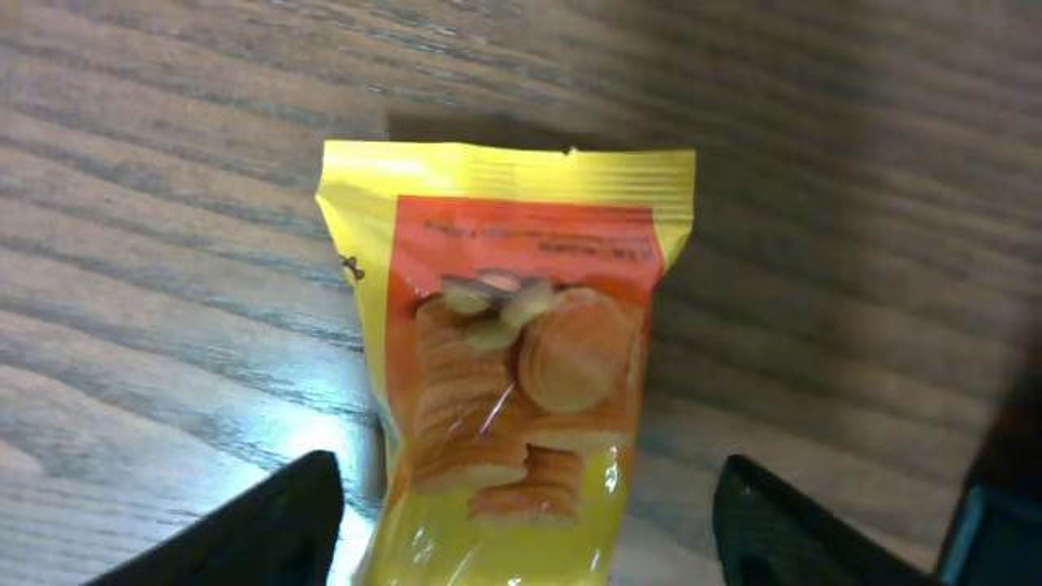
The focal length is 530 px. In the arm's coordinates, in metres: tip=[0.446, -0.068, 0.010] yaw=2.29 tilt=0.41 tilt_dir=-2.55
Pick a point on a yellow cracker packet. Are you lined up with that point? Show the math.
Yellow cracker packet: pixel (521, 326)
Going straight down, the gripper lands at: (520, 480)
Gap right in the picture ≈ 0.000 m
Gap up in the picture ≈ 0.029 m
Picture right, in the arm's axes = (cos(yaw), sin(yaw)) = (cos(2.29), sin(2.29)) = (-0.659, 0.752)
Picture up, in the arm's axes = (-sin(yaw), cos(yaw)) = (-0.752, -0.659)
Move = gap right × picture right + gap up × picture up = 0.000 × (-0.659, 0.752) + 0.029 × (-0.752, -0.659) = (-0.022, -0.019) m
Goal = tip + move = (0.446, -0.068) + (-0.022, -0.019) = (0.424, -0.087) m
Distance to move = √((-0.022)² + (-0.019)²) = 0.029 m
Lined up (within 0.02 m)? 0.029 ≥ 0.02, so no
